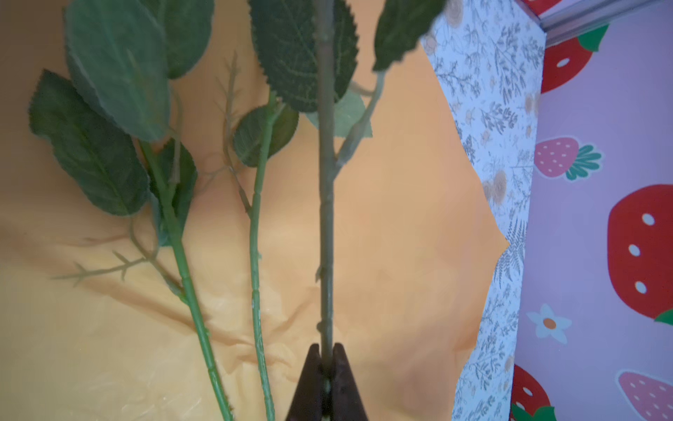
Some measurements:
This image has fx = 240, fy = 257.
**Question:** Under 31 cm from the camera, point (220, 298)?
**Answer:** Yes.

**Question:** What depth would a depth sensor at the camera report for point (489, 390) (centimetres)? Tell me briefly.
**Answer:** The depth is 38.3 cm.

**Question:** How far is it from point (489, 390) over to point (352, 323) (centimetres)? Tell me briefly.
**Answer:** Roughly 34.9 cm.

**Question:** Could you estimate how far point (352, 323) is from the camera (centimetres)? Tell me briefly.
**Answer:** The camera is 20.5 cm from point (352, 323).

